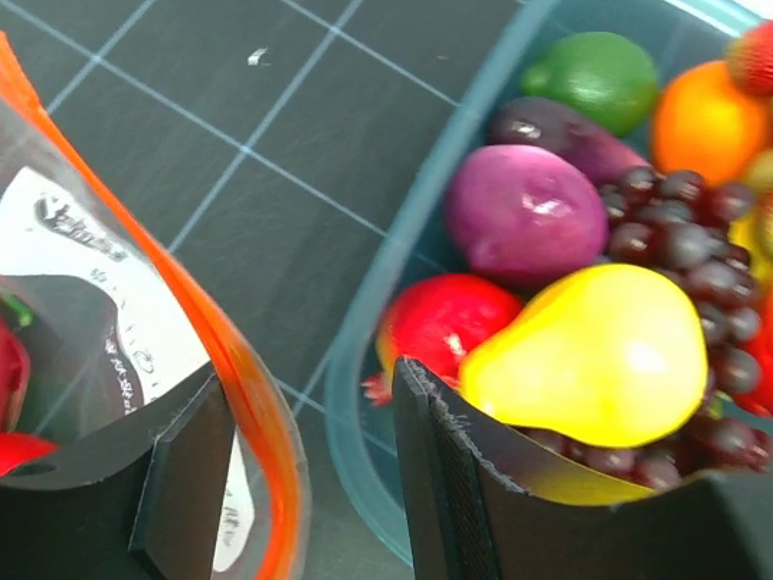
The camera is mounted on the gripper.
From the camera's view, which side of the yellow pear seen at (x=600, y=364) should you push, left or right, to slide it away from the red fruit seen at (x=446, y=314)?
left
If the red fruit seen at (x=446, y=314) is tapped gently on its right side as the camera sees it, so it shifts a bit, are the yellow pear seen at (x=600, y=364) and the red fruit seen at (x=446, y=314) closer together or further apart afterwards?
further apart
